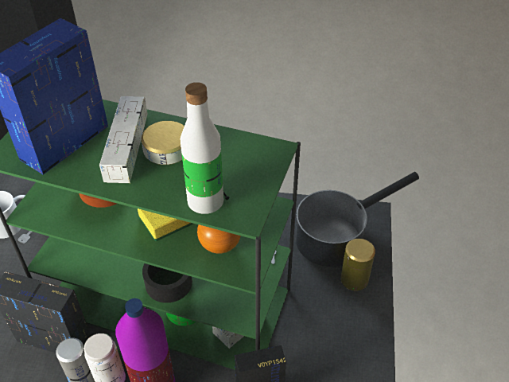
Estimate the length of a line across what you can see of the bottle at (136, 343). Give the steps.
Actual span ≈ 8.5 cm
Endpoints: (119, 347), (166, 337)
Span in pixels = √((166 - 119)² + (347 - 337)²) = 48 px
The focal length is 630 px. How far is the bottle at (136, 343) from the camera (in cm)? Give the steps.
Distance from the camera = focal length × actual span / span in pixels = 630 × 8.5 / 48 = 111.6 cm
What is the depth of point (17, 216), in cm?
122.3
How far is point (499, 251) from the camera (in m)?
2.613
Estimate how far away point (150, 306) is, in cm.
126.5
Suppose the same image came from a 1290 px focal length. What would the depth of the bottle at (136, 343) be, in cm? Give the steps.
Distance from the camera = focal length × actual span / span in pixels = 1290 × 8.5 / 48 = 228.4 cm
